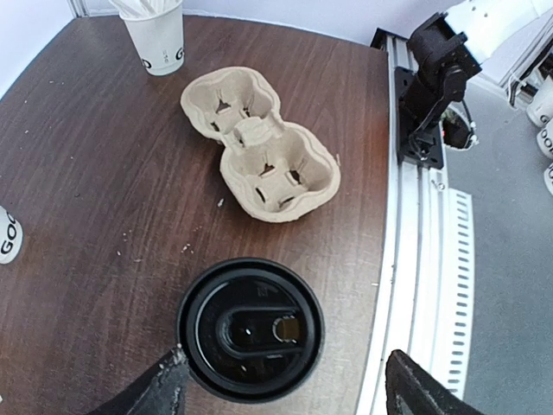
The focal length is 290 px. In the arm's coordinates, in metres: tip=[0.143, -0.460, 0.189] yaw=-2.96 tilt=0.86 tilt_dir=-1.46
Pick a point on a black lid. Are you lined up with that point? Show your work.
Black lid: pixel (251, 326)
Going straight down, the gripper lands at: (279, 358)
Offset right in the image ≈ -0.015 m
Offset up in the image ≈ 0.017 m
Image right, in the arm's axes = (cos(yaw), sin(yaw)) = (cos(-2.96), sin(-2.96)) = (-0.984, -0.181)
Image up, in the arm's axes = (-sin(yaw), cos(yaw)) = (0.181, -0.984)
Move = offset right × image right + offset up × image up = -0.015 × (-0.984, -0.181) + 0.017 × (0.181, -0.984) = (0.018, -0.014) m
Target = tip + move = (0.143, -0.460) + (0.018, -0.014) = (0.161, -0.474) m
Distance to move = √(0.018² + (-0.014)²) = 0.023 m
Lined up (within 0.02 m)? 0.023 ≥ 0.02, so no
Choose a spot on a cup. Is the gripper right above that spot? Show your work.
Cup: pixel (156, 35)
Going straight down, the gripper lands at: (279, 358)
Offset right in the image ≈ -0.166 m
Offset up in the image ≈ 0.352 m
Image right, in the arm's axes = (cos(yaw), sin(yaw)) = (cos(-2.96), sin(-2.96)) = (-0.984, -0.181)
Image up, in the arm's axes = (-sin(yaw), cos(yaw)) = (0.181, -0.984)
Move = offset right × image right + offset up × image up = -0.166 × (-0.984, -0.181) + 0.352 × (0.181, -0.984) = (0.227, -0.316) m
Target = tip + move = (0.143, -0.460) + (0.227, -0.316) = (0.370, -0.776) m
Distance to move = √(0.227² + (-0.316)²) = 0.389 m
Lined up (within 0.02 m)? 0.389 ≥ 0.02, so no
